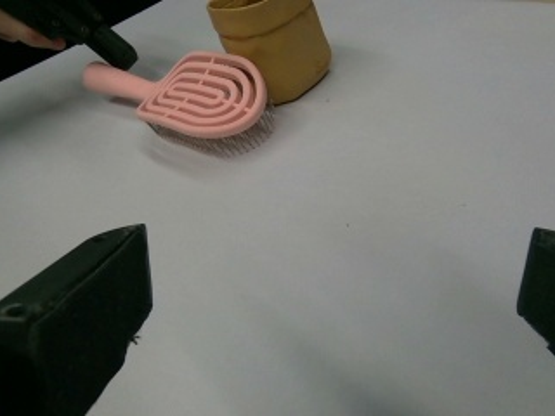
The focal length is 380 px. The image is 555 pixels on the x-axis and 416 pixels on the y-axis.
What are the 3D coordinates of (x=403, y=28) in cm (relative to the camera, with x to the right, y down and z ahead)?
(11.6, -16.5, 34.0)

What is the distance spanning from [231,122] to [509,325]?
0.194 meters

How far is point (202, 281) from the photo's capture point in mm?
201

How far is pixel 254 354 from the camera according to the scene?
0.544ft

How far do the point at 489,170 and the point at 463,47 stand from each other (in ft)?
0.476

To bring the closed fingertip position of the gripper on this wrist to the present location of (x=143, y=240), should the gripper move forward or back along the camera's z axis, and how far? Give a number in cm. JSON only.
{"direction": "back", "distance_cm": 2.8}

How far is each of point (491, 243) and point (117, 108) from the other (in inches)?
13.61

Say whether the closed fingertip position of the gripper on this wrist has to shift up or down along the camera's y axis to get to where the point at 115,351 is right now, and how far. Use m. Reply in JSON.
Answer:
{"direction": "down", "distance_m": 0.021}

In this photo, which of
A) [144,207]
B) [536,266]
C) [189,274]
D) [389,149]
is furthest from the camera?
[144,207]

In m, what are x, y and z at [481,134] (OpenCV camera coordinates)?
(0.123, -0.045, 0.221)

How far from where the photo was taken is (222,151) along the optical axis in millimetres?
278

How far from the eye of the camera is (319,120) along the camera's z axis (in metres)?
0.274

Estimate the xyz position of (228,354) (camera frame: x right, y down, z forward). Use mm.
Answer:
(-22, 65, 169)

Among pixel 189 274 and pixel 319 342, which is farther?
pixel 189 274

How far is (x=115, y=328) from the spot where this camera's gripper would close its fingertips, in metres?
0.062

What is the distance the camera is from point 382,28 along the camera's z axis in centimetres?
35.0

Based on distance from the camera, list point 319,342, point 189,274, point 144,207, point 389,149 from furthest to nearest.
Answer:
point 144,207
point 389,149
point 189,274
point 319,342

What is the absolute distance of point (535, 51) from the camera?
0.265 metres

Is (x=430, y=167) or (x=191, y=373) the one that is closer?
(x=191, y=373)

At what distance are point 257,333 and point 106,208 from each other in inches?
6.11

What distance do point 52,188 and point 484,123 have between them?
0.316 meters

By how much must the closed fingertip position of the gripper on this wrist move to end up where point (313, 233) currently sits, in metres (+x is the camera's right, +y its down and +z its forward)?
(0.005, 0.007, 0.092)

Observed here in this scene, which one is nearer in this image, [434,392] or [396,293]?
[434,392]

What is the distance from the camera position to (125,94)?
1.138 ft

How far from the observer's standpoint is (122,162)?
0.995 feet

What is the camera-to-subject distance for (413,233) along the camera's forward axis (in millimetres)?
186
